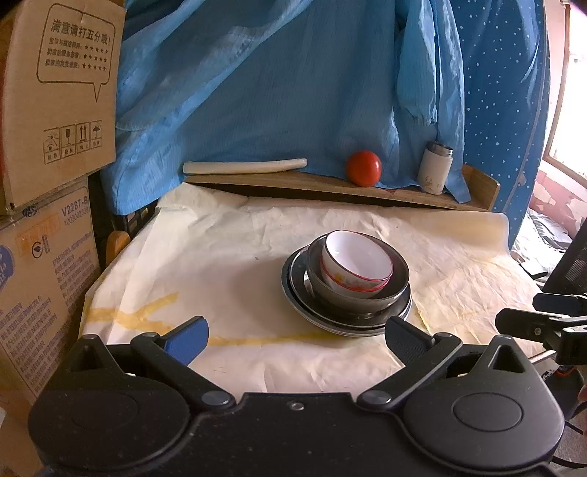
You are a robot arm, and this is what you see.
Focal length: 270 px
- Locate a paper-covered table and estimate the distance from the camera (mm).
- (206,264), 384 mm
- Which is farther out, pixel (151,357) or the grey metal bowl located at (397,291)?
- the grey metal bowl located at (397,291)
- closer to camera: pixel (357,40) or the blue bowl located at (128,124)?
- This image doesn't seem to have a blue bowl in it.
